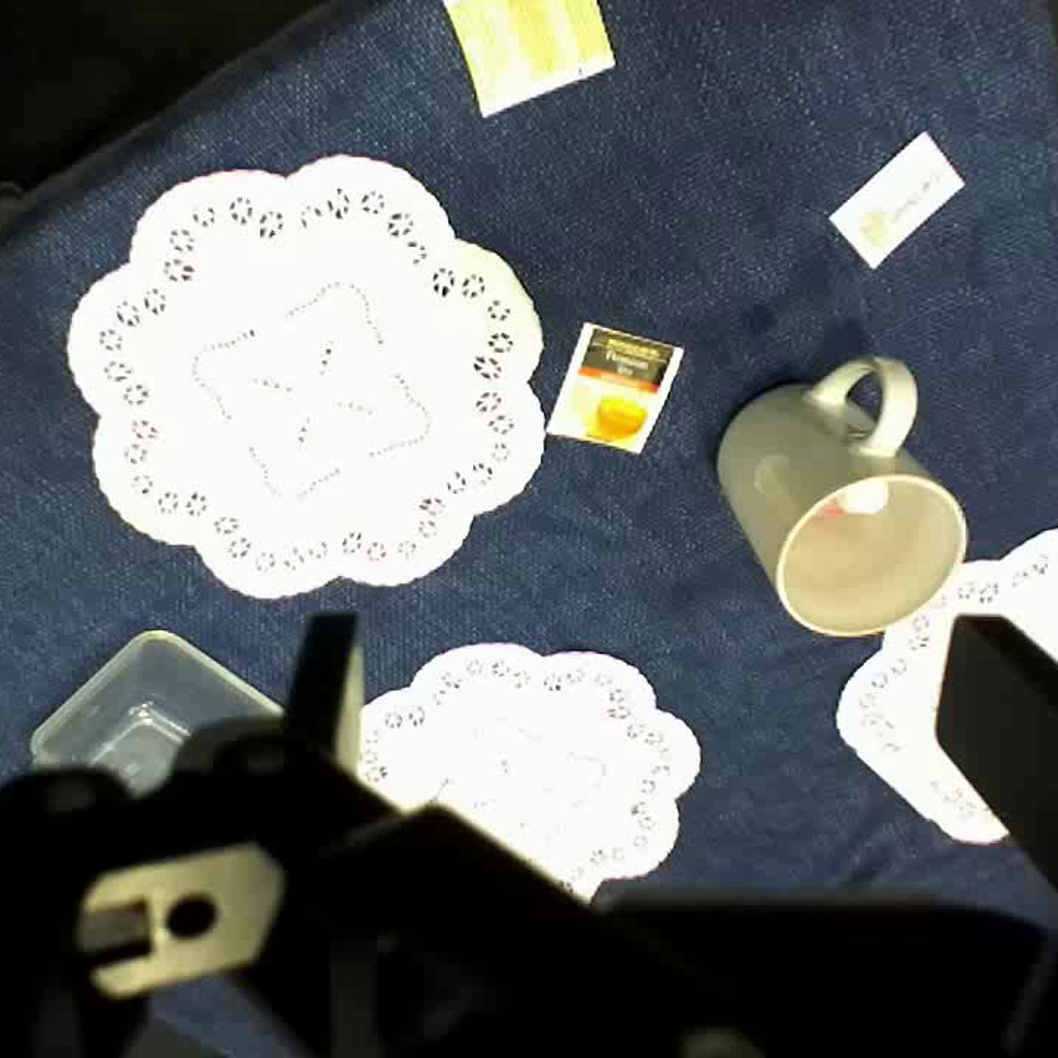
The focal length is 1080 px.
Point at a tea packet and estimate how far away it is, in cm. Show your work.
Pixel: (616, 384)
Edges: (596, 442), (634, 336)
Apparent size = sqrt((634 - 596)^2 + (442 - 336)^2) = 113 px
Real size: about 6.2 cm
Depth = focal length * real size / apparent size = 1080 * 6.2 / 113 = 59.3 cm
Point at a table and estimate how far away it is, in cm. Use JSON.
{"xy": [700, 221], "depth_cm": 54.1}
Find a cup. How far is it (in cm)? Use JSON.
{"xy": [775, 465], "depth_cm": 53.7}
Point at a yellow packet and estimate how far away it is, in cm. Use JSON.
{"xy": [532, 43], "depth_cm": 49.1}
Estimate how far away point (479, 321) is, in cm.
55.3
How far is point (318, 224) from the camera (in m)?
0.525
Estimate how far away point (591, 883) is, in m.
0.785
